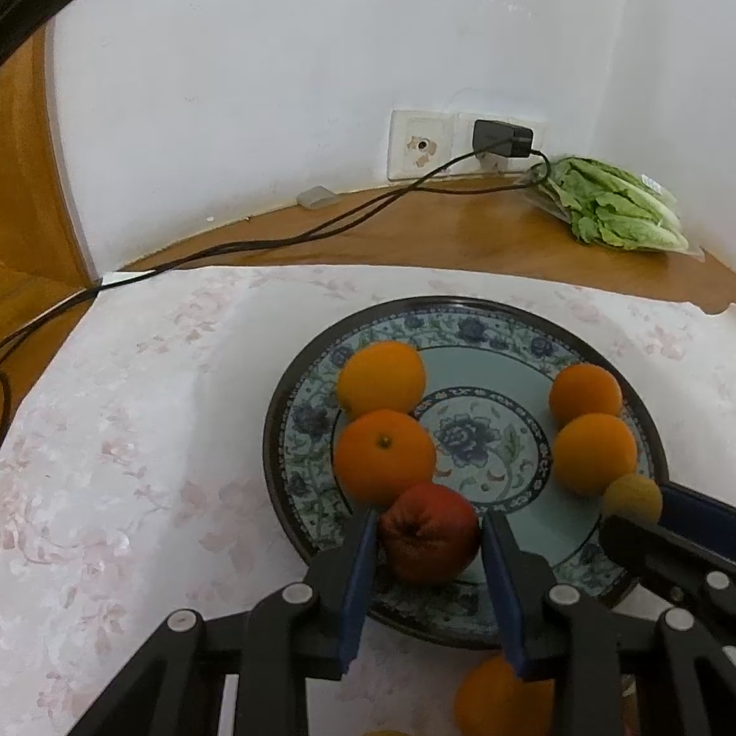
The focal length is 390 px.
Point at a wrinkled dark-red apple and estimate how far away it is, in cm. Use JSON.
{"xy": [430, 533], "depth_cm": 10.7}
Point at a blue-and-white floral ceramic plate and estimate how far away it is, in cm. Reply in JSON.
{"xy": [481, 320], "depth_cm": 21.1}
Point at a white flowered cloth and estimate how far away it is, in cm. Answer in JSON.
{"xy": [112, 431], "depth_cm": 15.0}
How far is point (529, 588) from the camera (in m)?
0.08
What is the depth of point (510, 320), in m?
0.21
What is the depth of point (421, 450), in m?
0.13
